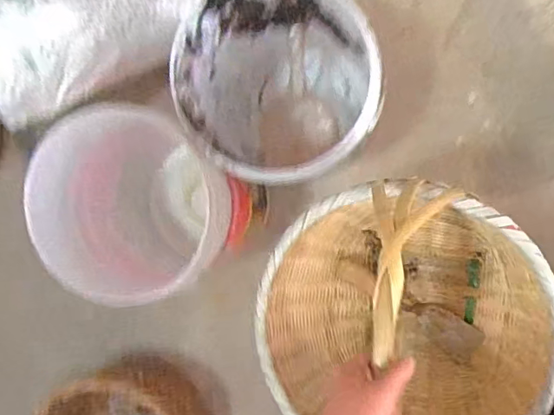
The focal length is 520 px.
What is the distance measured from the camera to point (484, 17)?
988mm

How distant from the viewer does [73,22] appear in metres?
0.91

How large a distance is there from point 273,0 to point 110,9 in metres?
0.27

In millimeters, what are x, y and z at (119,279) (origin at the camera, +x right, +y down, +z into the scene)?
(-268, 129, 984)

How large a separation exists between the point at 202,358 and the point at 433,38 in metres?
0.81

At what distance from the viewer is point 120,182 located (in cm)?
101.3

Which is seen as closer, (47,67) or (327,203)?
(327,203)

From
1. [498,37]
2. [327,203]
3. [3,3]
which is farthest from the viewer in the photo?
[498,37]

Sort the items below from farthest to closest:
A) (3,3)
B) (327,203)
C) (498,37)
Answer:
(498,37) → (3,3) → (327,203)

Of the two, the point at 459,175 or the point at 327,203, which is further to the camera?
the point at 459,175

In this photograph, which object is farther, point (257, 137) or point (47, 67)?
point (257, 137)

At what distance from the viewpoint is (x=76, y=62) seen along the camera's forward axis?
92.9cm

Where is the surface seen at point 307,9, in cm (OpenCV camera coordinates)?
(5.7, -32.7, 88.2)

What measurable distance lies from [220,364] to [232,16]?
695 millimetres

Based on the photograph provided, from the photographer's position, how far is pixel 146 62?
0.97 metres

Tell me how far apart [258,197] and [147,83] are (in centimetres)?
27.9

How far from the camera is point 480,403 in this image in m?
0.66

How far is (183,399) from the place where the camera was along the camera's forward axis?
1.16 m

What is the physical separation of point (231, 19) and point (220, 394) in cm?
76.4

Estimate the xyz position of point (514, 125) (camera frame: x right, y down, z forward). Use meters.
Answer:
(0.479, -0.167, 0.988)

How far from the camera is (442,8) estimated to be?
100.8cm

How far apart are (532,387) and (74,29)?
0.87 m

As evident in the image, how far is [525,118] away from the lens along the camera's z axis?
98.3cm
